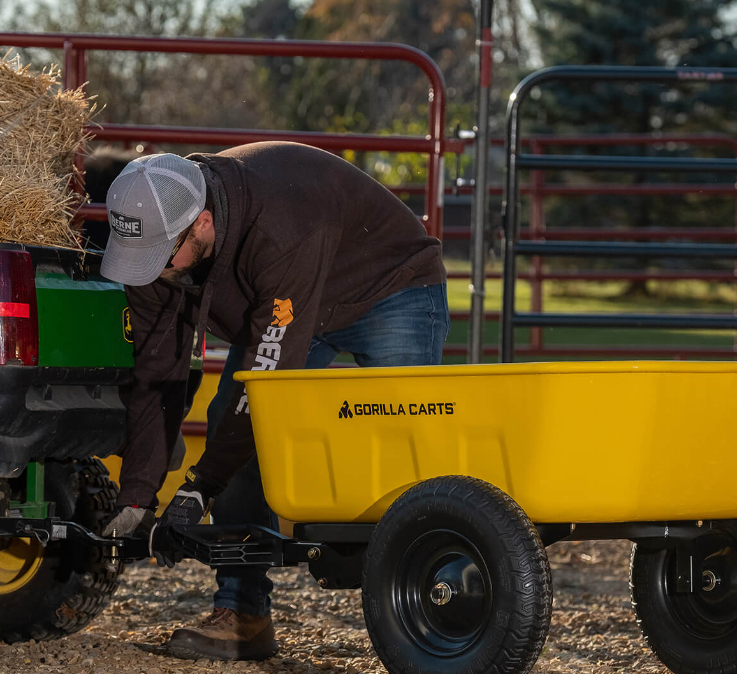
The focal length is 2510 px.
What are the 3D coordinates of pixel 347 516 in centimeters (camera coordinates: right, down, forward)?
(-5, 46, 644)

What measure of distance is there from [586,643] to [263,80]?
1818 inches

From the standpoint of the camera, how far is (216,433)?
22.3 ft

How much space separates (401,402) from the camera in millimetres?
6069

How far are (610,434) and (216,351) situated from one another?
21.8ft

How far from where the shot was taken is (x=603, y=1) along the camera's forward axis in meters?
47.8

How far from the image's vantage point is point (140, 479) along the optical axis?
7090 millimetres

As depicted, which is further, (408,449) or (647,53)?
(647,53)

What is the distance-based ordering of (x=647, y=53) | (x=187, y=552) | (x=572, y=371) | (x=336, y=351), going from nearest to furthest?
(x=572, y=371) < (x=187, y=552) < (x=336, y=351) < (x=647, y=53)

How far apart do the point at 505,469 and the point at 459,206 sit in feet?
109

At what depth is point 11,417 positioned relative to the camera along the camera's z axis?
652 centimetres

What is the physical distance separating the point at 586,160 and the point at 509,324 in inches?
33.5

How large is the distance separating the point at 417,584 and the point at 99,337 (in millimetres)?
1503

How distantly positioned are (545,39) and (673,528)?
42682mm

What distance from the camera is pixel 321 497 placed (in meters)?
6.45

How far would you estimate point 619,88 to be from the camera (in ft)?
150

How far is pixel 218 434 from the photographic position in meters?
6.78

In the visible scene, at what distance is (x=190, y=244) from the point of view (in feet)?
21.9

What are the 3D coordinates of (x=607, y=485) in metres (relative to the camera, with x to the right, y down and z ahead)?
(0.55, 0.34, 5.79)

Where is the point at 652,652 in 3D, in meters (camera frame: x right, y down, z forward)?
(0.83, 0.92, 7.34)

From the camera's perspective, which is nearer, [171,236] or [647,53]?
[171,236]

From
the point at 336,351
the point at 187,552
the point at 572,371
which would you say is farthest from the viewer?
the point at 336,351
